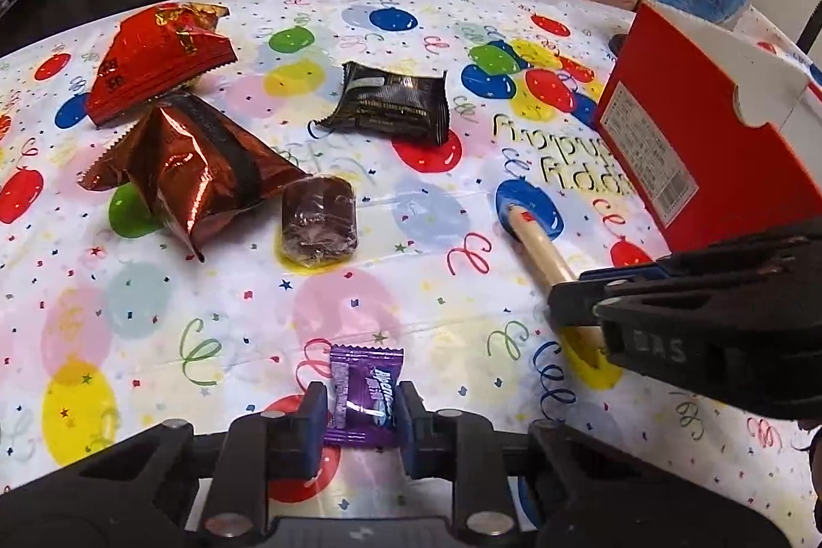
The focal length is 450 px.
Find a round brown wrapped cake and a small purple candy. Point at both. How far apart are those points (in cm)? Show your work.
Round brown wrapped cake: at (319, 220), depth ≈ 18.8 cm
Small purple candy: at (365, 393), depth ≈ 15.9 cm
Offset in the image plane ≈ 6.9 cm
Depth offset = 18.8 − 15.9 = 2.9 cm
Straight-line distance = √(offset in the image plane² + depth offset²) = √(6.9² + 2.9²) = 7.5 cm
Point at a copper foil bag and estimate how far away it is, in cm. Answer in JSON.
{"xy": [198, 169], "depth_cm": 17.3}
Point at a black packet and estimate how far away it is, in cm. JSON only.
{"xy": [395, 101], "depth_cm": 23.8}
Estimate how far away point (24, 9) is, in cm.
213.0
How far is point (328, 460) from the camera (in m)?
0.157
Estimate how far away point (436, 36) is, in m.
0.330
